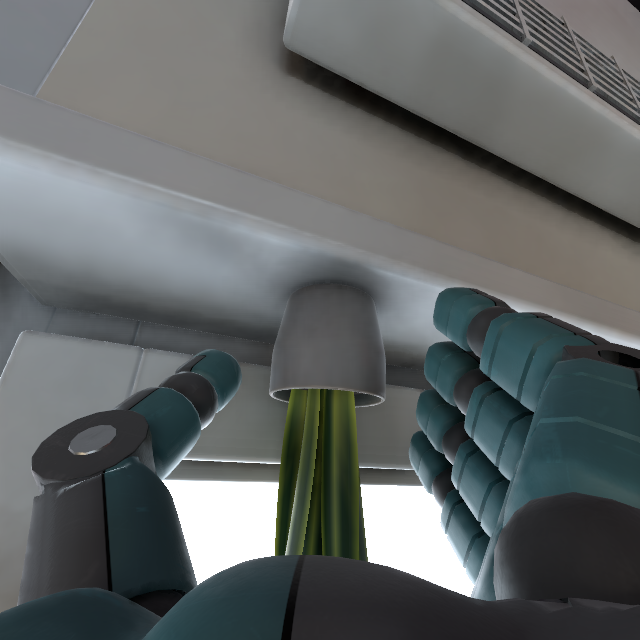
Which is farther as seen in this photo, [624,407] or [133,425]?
[133,425]

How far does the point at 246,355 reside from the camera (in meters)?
0.318

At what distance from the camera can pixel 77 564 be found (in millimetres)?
68

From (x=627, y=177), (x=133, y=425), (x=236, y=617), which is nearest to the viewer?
(x=236, y=617)

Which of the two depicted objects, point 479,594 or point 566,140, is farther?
point 566,140

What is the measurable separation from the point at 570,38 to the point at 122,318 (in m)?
0.487

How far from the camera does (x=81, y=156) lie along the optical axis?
131 millimetres

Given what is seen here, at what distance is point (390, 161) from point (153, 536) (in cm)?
30.5

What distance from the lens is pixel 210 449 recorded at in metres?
0.225

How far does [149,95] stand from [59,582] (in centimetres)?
25.4

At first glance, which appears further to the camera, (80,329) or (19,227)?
(80,329)

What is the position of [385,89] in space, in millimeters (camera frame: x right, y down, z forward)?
(56, -196, 270)

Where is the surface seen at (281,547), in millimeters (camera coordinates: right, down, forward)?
(-22, 129, 180)

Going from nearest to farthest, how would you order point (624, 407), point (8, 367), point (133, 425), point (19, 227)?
point (624, 407) < point (133, 425) < point (19, 227) < point (8, 367)

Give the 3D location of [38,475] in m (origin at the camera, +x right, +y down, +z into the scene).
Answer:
(-0.080, 0.044, 0.090)

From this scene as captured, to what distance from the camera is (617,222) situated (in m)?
0.444

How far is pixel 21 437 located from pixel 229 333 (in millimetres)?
156

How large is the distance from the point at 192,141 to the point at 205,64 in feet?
0.258

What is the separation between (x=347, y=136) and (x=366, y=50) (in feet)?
0.193

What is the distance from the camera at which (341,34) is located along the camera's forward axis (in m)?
0.237

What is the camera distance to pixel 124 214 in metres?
0.152

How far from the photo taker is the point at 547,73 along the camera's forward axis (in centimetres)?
25.4

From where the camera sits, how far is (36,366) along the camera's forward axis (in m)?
0.202
